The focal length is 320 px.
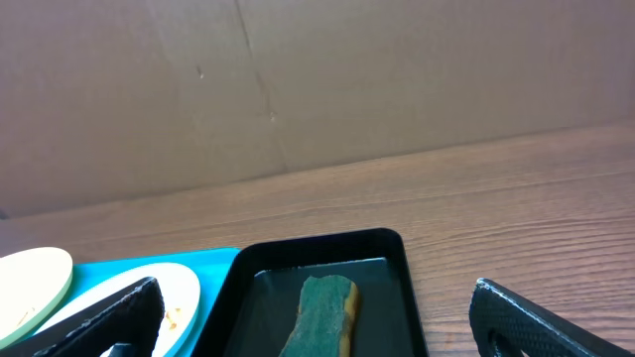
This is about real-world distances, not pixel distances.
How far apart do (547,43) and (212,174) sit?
63.9 cm

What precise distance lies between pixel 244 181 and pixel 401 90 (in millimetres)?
353

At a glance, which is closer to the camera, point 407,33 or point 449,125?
point 407,33

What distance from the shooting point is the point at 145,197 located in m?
0.706

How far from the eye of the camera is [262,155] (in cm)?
64.1

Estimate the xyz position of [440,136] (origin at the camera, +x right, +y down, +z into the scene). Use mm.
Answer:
(231, -75, 591)

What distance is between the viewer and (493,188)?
0.448 meters

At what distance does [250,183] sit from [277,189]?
0.083 meters

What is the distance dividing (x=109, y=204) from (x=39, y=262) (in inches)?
10.00

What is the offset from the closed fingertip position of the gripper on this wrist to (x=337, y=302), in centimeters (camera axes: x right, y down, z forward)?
(2.1, 7.9, 19.7)

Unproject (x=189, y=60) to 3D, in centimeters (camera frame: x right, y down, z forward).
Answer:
(-22.2, -20.5, 56.6)

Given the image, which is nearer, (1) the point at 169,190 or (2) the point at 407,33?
(2) the point at 407,33

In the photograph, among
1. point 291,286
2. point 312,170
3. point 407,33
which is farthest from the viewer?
point 312,170

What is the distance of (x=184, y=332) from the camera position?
313 mm

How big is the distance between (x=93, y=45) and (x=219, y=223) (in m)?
0.396

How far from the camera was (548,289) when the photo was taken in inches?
11.31

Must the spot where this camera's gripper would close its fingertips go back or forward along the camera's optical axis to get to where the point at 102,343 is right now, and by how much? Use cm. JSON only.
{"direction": "back", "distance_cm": 2.5}

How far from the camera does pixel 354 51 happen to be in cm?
53.5

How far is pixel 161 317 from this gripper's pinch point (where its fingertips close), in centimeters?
4.6

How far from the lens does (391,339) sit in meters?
0.272

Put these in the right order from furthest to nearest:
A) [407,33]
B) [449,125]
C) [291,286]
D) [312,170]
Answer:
[312,170] → [449,125] → [407,33] → [291,286]

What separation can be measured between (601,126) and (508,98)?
16.6cm

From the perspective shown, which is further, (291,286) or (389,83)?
(389,83)

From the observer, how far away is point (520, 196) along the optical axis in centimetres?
41.8

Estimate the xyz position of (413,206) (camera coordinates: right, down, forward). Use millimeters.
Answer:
(139, 42, 454)

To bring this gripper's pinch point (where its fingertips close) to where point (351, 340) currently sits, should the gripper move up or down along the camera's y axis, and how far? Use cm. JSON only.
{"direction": "down", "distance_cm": 10.5}

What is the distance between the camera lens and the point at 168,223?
1.877ft
